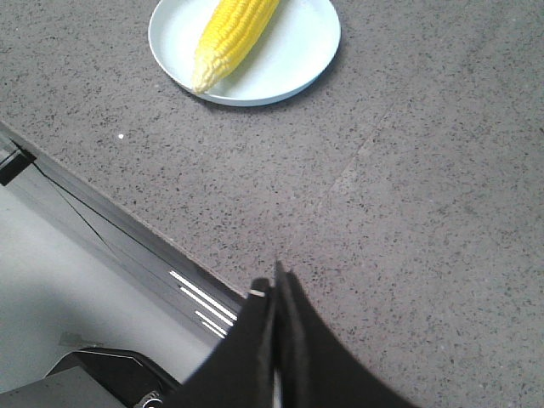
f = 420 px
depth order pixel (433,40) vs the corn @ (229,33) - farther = pixel (433,40)
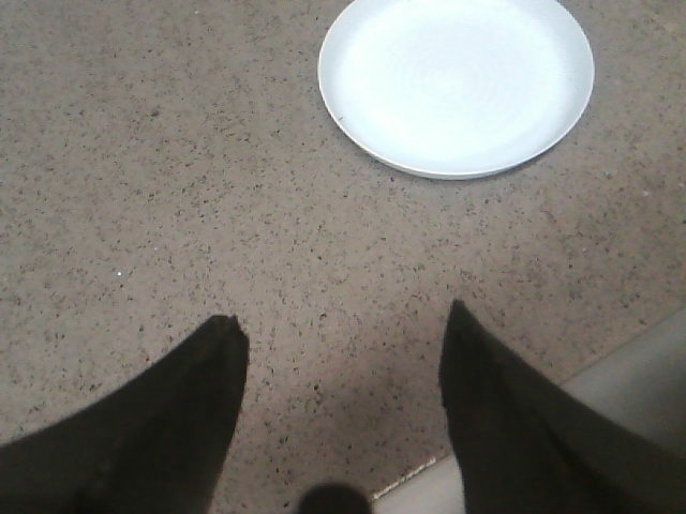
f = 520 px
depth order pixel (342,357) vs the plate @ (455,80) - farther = plate @ (455,80)
